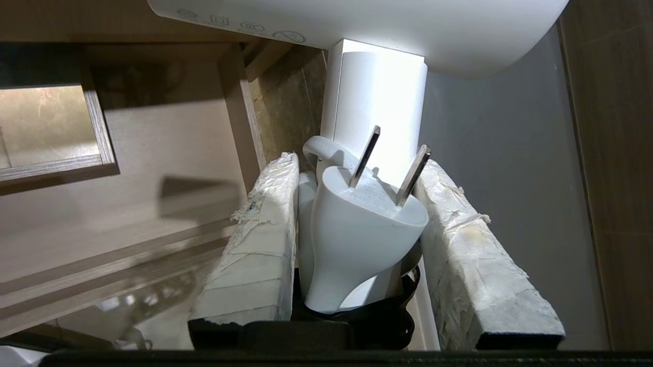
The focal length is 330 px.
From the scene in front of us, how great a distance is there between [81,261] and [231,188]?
0.306 metres

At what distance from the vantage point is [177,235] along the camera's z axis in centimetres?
67.1

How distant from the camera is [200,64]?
698mm

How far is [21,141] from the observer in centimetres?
56.0

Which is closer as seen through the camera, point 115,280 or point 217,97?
point 115,280

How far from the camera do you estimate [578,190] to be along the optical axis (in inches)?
33.85

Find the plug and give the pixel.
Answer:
(357, 229)

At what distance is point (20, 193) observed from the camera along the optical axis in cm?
54.8

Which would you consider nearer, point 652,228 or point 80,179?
point 80,179

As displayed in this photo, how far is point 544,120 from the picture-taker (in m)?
0.833

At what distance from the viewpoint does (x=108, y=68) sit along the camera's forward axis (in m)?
0.617

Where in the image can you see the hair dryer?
(375,96)

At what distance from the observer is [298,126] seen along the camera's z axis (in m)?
0.687

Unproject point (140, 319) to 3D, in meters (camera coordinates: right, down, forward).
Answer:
(-0.497, 0.358, 0.849)

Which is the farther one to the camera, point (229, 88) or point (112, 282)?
point (229, 88)

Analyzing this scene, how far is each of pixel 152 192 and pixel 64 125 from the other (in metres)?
0.186

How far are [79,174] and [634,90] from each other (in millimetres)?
1231

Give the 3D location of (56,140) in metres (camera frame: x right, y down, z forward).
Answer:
(-0.481, -0.077, 0.568)

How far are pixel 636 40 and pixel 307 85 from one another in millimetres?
788
